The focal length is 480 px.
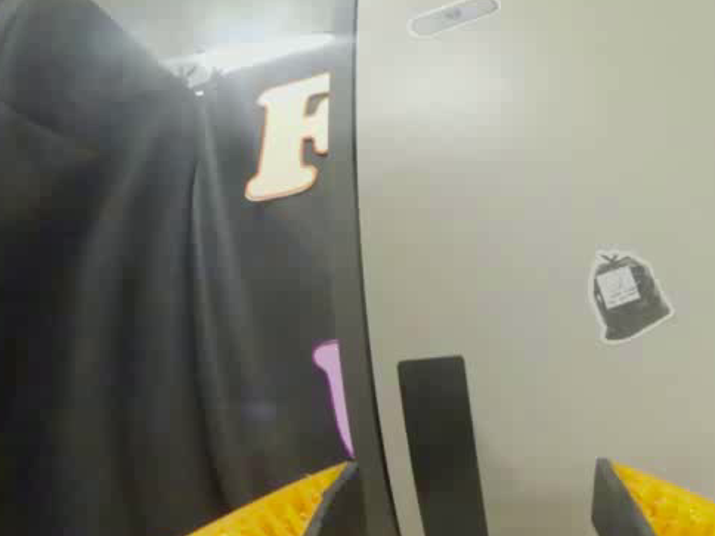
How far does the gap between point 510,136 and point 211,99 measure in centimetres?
112.5

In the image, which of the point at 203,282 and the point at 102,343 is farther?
the point at 203,282

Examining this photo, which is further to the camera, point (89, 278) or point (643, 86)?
point (89, 278)

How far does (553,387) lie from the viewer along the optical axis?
0.206 meters

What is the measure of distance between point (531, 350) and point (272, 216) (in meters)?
0.832

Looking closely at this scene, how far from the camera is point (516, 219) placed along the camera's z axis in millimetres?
228

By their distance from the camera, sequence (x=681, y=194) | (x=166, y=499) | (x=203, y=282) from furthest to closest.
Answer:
(x=203, y=282), (x=166, y=499), (x=681, y=194)

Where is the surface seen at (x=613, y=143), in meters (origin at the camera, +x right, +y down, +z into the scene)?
(0.131, -0.077, 0.221)

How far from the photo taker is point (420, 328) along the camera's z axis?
9.06 inches

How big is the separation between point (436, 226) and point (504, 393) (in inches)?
3.92

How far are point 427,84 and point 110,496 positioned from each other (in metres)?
0.825

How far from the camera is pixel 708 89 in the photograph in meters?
0.210

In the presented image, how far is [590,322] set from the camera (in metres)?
0.208

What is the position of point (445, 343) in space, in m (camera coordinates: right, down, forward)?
(0.041, 0.041, 0.225)

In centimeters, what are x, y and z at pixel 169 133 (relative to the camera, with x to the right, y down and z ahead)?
(-45.2, -34.4, 102.4)

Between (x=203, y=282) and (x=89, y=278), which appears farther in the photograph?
(x=203, y=282)

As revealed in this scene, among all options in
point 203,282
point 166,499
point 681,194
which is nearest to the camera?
point 681,194

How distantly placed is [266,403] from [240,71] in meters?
0.935

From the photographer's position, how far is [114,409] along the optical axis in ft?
2.434

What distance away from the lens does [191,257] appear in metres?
1.004

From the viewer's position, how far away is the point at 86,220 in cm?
77.5

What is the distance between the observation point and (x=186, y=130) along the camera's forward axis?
42.69 inches

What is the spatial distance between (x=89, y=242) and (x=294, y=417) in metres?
0.526
